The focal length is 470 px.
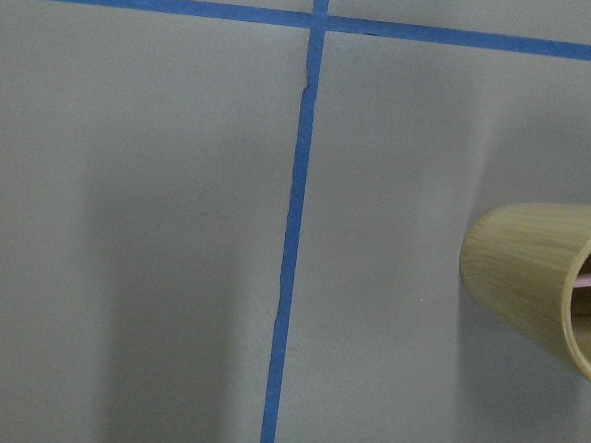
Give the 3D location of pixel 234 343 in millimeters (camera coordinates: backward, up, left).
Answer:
(-328, -86, 43)

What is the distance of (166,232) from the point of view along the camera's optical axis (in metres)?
0.323

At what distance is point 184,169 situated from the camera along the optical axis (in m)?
0.320

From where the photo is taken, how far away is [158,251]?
324mm

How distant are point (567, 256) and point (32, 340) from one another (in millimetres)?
338

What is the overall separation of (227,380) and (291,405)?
0.049 metres

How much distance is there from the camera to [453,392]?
328 millimetres

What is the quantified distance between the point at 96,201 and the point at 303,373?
0.188 m

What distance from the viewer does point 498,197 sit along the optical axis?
12.54 inches

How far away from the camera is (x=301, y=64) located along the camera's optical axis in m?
0.314

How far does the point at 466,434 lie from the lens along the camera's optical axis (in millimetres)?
330

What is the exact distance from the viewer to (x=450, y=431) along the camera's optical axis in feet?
1.083

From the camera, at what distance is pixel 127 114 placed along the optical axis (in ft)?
1.043

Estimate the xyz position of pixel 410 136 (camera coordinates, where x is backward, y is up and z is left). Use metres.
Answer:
(-0.317, 0.058, -0.078)

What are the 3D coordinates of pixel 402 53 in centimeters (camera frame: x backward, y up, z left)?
(-31.3, 11.3, -7.2)

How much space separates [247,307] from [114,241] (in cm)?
10.3

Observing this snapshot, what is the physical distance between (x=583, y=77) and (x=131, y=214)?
1.056ft

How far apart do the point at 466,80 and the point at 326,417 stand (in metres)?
0.252
